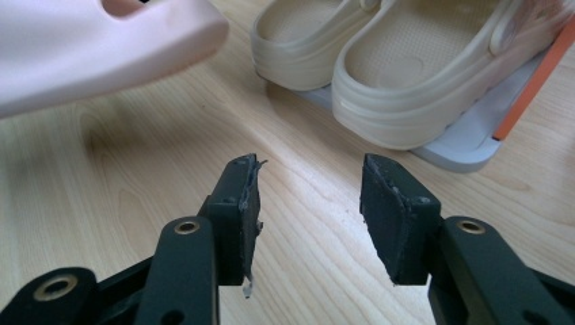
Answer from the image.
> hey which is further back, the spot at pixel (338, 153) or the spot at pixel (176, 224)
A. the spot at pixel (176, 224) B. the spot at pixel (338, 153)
B
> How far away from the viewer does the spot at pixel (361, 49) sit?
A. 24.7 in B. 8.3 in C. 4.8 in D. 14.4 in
B
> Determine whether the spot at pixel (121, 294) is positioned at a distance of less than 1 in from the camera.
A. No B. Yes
A
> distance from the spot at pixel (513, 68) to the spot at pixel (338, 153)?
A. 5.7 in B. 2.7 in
A
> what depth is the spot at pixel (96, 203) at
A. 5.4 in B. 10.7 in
B
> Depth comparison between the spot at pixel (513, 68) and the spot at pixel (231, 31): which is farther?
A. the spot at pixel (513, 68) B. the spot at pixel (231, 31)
B
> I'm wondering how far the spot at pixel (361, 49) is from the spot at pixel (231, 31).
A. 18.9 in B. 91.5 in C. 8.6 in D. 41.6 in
C
